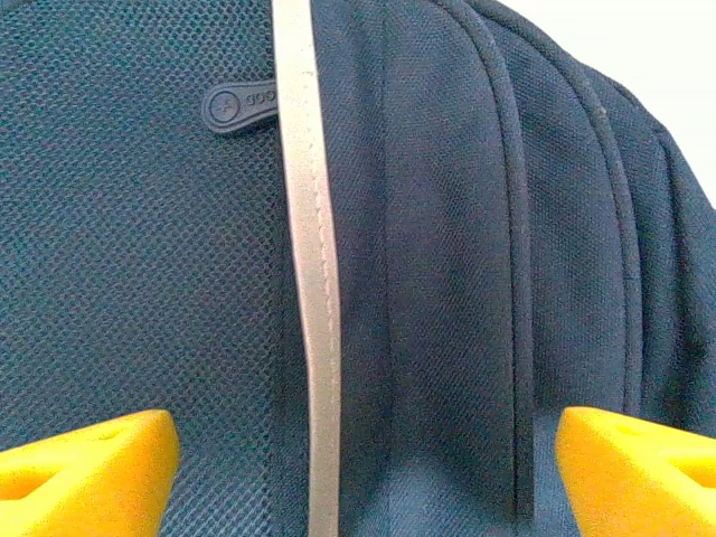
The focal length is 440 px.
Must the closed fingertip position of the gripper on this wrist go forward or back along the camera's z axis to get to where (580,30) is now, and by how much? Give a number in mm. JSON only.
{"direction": "forward", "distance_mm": 97}

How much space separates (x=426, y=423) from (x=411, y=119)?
0.07 metres

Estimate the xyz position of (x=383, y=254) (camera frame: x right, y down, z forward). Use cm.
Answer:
(0.6, -0.3, 10.1)

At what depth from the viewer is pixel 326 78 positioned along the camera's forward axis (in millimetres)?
93

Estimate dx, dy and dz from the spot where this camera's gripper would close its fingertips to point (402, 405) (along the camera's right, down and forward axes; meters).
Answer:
(0.009, -0.002, 0.010)

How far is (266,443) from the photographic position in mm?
98

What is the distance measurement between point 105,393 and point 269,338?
0.04m

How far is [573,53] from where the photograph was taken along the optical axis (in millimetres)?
191

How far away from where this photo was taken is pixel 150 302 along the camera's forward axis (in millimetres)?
103

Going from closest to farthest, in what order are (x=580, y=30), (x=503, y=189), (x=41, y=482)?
(x=41, y=482), (x=503, y=189), (x=580, y=30)

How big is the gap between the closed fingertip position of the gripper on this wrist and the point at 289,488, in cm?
2.2

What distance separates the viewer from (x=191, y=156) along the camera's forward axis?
104 mm

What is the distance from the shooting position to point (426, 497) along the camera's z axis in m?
0.10

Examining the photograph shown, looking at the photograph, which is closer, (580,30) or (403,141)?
(403,141)

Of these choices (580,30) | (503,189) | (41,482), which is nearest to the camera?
(41,482)

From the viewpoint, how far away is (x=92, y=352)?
0.10 meters

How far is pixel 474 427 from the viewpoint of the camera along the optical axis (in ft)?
0.33

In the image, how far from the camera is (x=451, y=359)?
10.0 cm

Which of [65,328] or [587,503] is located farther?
[65,328]

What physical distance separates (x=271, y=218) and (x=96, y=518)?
0.209ft

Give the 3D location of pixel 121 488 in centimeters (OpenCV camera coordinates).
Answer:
(-4.1, 3.8, 7.5)

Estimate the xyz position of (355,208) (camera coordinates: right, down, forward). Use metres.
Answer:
(-0.001, -0.013, 0.095)

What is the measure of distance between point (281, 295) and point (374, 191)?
1.23 inches

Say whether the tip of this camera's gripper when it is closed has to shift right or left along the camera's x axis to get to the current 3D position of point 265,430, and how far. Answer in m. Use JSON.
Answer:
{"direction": "left", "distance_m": 0.022}

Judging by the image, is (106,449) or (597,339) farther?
(597,339)

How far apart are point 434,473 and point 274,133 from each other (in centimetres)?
8.8
